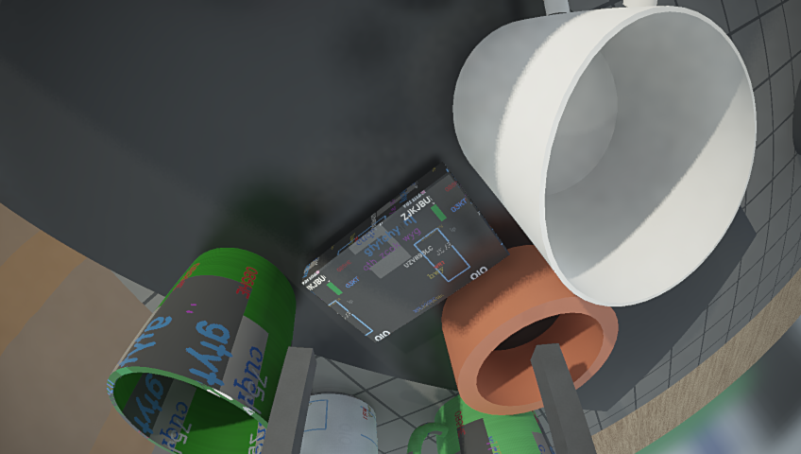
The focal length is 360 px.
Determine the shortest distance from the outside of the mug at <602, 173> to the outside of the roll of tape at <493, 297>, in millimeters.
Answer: 31mm.
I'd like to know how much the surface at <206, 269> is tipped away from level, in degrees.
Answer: 86°.
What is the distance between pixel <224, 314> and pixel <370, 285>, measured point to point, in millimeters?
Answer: 73mm.
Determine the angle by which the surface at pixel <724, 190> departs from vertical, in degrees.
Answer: 0°.
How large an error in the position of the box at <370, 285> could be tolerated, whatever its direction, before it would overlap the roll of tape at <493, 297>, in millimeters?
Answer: 4mm.
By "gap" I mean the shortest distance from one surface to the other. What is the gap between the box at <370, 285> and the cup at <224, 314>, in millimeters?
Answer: 13mm.
